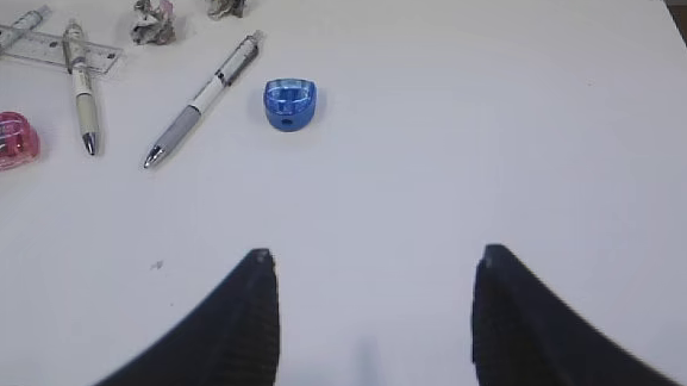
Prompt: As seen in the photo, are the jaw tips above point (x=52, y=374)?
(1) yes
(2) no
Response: 1

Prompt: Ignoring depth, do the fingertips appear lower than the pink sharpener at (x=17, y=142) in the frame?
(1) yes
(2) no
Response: 1

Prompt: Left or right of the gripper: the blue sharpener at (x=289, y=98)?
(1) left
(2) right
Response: 1

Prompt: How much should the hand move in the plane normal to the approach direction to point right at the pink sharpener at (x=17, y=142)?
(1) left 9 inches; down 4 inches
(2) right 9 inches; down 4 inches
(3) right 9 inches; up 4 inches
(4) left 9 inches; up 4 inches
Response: 1

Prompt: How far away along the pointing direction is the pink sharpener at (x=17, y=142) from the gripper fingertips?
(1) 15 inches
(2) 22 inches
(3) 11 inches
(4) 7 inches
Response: 3

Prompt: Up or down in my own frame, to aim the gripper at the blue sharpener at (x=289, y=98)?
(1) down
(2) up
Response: 1

